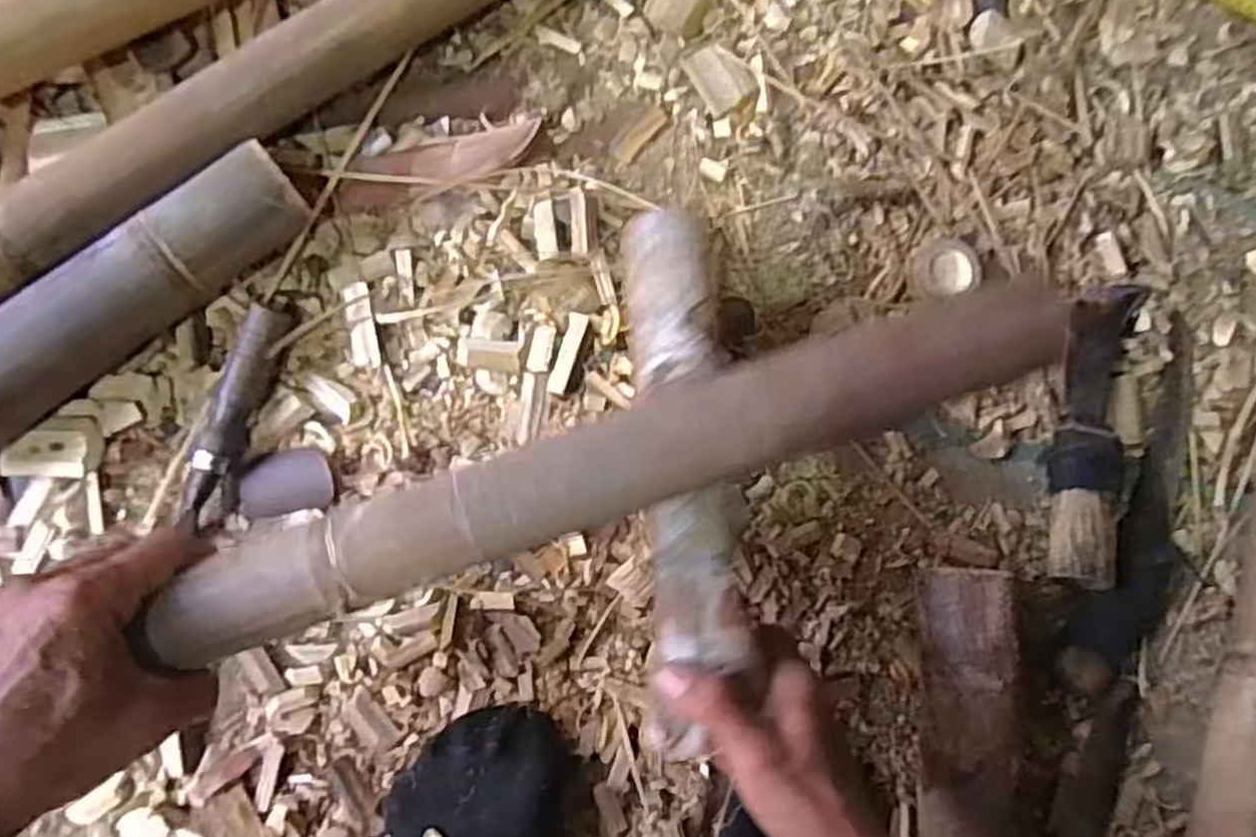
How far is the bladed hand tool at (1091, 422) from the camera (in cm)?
58.5
